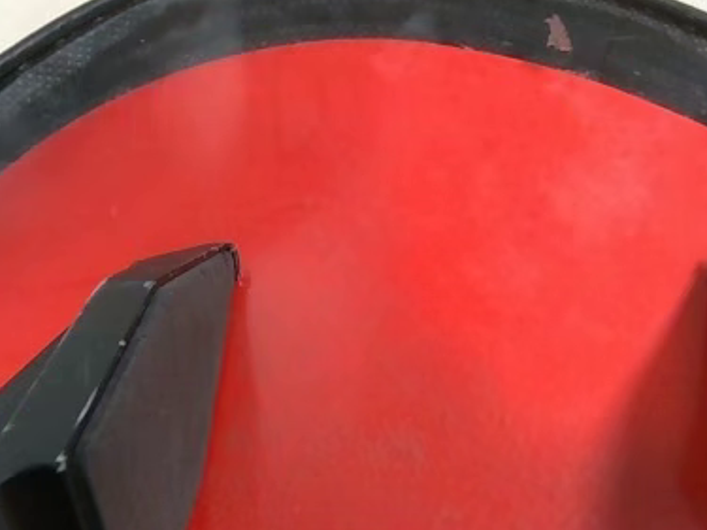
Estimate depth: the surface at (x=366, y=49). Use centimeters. Roughly 12 centimeters from the viewpoint.
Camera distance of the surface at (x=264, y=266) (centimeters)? About 11 centimeters from the camera.
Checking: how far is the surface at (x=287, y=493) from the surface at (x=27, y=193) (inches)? Around 2 inches.
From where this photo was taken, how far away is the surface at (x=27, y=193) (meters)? I'd estimate 0.11 meters.
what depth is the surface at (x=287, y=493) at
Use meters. About 0.10 meters.
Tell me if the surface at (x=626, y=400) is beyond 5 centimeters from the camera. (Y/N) Y
